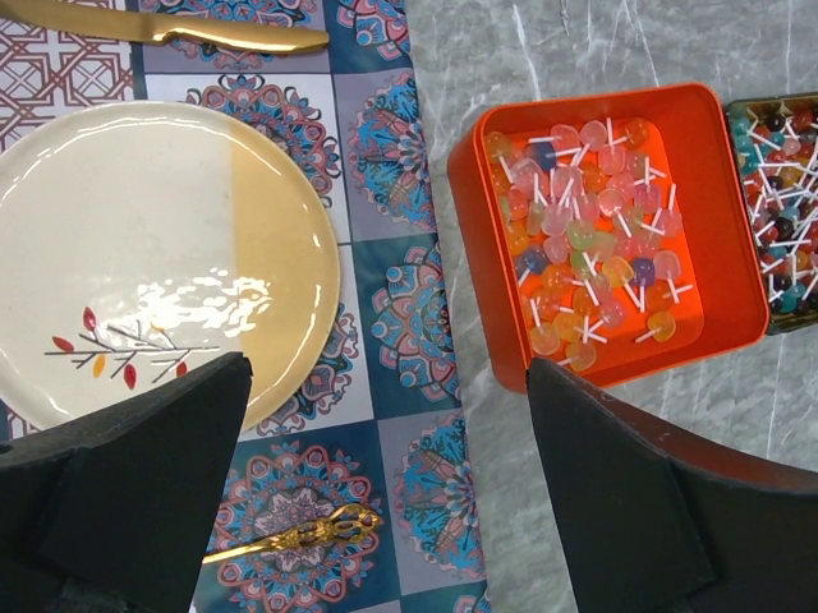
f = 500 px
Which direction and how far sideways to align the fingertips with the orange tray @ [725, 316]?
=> About 0.241 metres right, I think.
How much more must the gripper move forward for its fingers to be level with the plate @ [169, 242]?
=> Close to 0.137 metres.
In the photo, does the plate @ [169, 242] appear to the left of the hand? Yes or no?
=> Yes.
